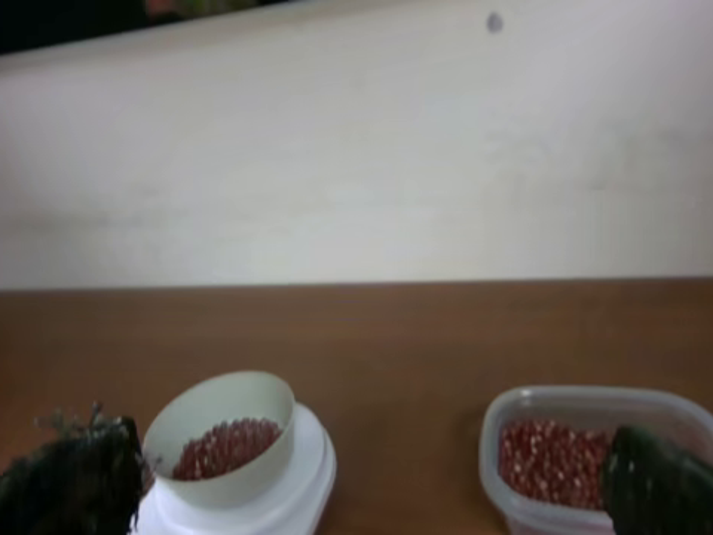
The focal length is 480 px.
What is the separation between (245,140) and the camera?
26.93 inches

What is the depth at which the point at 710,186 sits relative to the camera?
0.55 meters

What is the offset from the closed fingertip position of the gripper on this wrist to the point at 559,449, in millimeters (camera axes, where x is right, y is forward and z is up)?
(148, 259, -102)

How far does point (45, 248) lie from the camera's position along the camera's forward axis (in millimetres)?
884

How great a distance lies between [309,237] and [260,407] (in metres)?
0.34

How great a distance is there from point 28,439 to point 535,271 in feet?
2.13

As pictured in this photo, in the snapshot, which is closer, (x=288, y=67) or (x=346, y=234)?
(x=288, y=67)

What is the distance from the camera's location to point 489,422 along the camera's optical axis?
354 millimetres

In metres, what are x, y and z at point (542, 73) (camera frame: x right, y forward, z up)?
(0.216, 0.547, 0.225)

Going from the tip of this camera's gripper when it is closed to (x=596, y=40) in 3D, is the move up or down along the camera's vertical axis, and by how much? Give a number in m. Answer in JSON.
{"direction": "up", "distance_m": 0.286}

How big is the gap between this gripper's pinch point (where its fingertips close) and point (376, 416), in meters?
0.41

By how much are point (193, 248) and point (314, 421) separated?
457mm

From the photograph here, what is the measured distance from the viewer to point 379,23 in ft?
1.86

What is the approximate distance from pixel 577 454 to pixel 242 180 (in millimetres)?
559

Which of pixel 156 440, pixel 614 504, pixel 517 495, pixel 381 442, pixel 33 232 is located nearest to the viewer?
pixel 614 504

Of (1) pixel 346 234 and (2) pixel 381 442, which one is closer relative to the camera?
(2) pixel 381 442

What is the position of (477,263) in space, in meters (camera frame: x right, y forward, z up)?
(0.173, 0.680, 0.005)

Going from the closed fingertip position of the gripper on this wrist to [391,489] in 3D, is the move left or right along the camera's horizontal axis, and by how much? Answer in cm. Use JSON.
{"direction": "right", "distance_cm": 2.5}

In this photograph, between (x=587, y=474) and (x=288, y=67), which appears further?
(x=288, y=67)

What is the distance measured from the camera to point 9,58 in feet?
2.37

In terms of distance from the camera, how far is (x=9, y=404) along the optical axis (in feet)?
2.00

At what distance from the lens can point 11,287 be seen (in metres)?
0.96

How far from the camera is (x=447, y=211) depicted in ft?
2.15

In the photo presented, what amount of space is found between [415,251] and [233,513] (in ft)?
1.41

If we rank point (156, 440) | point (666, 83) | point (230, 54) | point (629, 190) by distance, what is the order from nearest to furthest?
point (156, 440) → point (666, 83) → point (629, 190) → point (230, 54)

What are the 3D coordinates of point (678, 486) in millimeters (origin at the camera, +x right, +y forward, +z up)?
(49, 71, -34)
